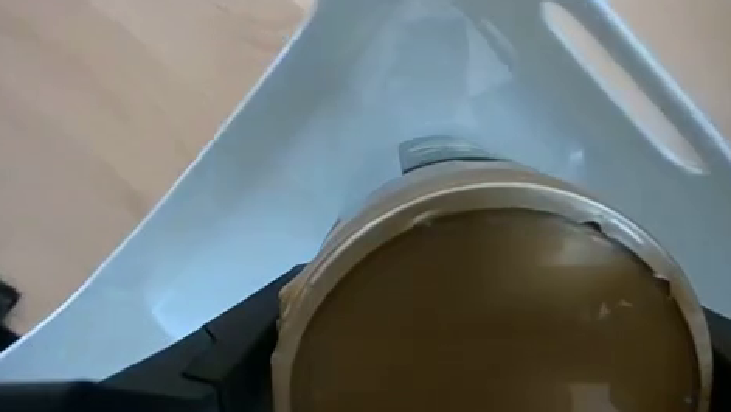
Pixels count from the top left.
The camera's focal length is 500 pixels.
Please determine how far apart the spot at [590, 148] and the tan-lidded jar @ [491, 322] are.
5.1 inches
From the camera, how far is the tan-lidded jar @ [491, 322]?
2.6 inches
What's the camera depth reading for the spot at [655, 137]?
6.7 inches
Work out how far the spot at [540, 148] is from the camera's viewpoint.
7.0 inches
